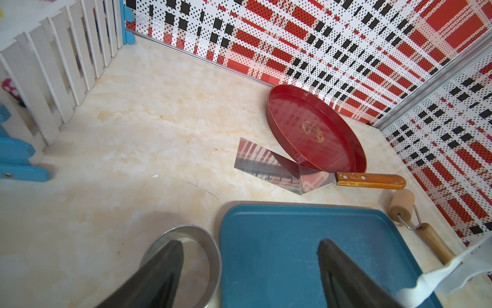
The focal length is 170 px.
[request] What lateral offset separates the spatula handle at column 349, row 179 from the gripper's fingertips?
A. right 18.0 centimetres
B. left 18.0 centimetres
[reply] A. right 18.0 centimetres
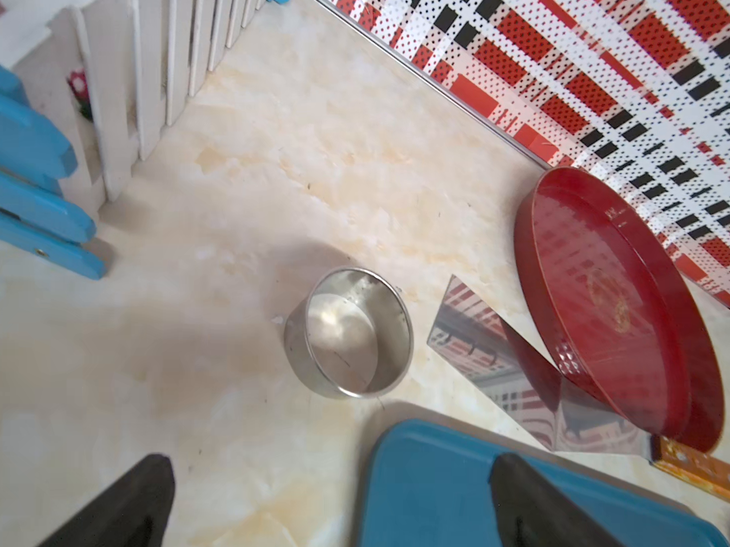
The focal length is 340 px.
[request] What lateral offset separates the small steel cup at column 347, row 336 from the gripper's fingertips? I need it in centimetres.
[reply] Right 1.3 centimetres.
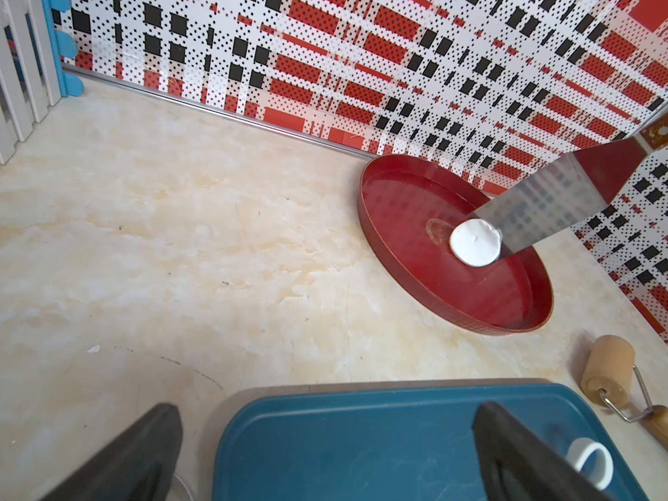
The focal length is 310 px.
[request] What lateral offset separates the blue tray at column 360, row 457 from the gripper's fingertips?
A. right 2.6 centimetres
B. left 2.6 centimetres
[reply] A. right 2.6 centimetres
